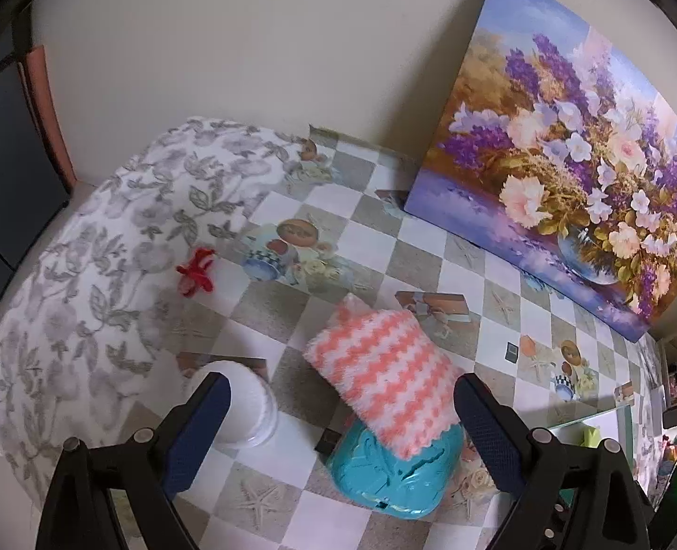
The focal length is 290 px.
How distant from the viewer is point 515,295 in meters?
0.35

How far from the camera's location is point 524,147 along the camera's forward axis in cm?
28.2

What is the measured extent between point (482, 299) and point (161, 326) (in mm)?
379

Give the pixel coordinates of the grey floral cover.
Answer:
(84, 279)

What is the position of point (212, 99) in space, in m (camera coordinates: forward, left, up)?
(0.460, 0.252, 0.359)

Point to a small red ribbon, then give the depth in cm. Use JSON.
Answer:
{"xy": [197, 274], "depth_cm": 26.9}

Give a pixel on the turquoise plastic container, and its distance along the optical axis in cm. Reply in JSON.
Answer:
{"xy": [396, 470], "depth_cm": 14.6}

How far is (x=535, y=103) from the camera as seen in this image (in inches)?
9.58

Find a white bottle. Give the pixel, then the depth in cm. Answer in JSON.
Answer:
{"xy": [247, 409], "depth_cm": 14.3}

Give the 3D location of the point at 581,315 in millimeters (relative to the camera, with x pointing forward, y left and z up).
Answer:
(355, -414, -60)

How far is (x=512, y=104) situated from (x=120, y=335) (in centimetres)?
52.3

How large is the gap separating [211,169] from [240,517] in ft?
1.47

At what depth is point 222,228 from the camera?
13.10 inches

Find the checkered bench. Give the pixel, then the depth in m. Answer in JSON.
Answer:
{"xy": [416, 265], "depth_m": 0.347}

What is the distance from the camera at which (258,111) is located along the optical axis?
0.46 m

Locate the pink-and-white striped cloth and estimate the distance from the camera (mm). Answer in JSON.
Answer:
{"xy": [382, 376], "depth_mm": 169}

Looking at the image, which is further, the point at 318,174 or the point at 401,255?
the point at 318,174

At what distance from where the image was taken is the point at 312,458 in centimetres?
21.4

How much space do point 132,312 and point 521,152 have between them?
501 millimetres

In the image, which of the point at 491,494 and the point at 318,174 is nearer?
the point at 491,494

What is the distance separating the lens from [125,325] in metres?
0.25

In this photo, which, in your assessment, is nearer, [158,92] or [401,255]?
[401,255]

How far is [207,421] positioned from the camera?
0.09m
